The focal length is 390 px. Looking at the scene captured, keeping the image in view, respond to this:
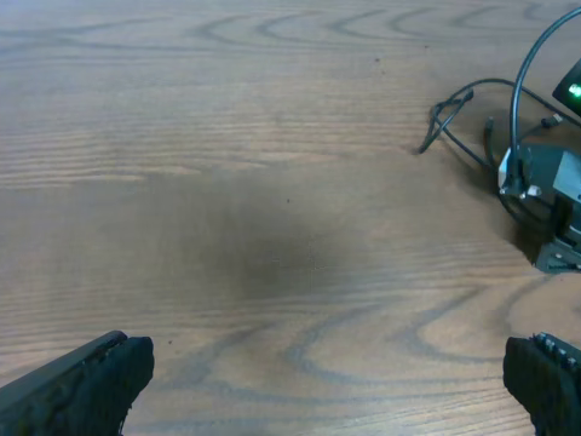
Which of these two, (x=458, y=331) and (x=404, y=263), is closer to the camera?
(x=458, y=331)

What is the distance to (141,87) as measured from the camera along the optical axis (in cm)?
53.0

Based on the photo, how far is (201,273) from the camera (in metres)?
0.404

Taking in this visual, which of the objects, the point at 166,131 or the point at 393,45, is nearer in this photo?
the point at 166,131

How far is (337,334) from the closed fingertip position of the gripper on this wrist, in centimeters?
28.9

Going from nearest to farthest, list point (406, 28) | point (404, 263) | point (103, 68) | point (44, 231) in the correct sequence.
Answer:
point (404, 263), point (44, 231), point (103, 68), point (406, 28)

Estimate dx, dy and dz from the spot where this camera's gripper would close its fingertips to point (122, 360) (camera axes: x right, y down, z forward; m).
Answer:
(-0.044, -0.004, -0.009)

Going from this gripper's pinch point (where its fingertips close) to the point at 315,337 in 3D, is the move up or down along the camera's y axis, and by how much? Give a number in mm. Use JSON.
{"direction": "down", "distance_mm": 79}

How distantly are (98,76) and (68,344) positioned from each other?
1.132ft

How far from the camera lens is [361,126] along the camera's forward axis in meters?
0.495

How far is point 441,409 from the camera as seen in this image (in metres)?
0.337

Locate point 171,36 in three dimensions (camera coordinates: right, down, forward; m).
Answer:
(-0.168, -0.258, 0.579)

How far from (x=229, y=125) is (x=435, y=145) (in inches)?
10.16

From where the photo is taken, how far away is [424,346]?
363 millimetres

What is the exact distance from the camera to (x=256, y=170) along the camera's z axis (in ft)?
1.523

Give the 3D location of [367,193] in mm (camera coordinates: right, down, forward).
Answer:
(89, -28, 446)

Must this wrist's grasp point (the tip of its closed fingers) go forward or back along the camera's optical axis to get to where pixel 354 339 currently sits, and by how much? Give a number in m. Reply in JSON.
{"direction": "forward", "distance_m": 0.274}

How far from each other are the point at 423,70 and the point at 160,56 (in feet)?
1.205

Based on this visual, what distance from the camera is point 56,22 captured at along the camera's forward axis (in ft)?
1.950

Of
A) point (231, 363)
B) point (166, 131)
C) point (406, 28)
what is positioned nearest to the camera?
point (231, 363)

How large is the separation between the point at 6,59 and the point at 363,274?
0.544m

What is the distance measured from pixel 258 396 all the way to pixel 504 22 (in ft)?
2.144

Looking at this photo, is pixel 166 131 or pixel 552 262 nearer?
pixel 552 262

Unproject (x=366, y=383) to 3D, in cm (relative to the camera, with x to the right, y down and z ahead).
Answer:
(6.9, 15.0, 35.0)

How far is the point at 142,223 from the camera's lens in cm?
43.3

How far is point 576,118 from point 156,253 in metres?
0.565

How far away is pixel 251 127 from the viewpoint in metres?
0.495
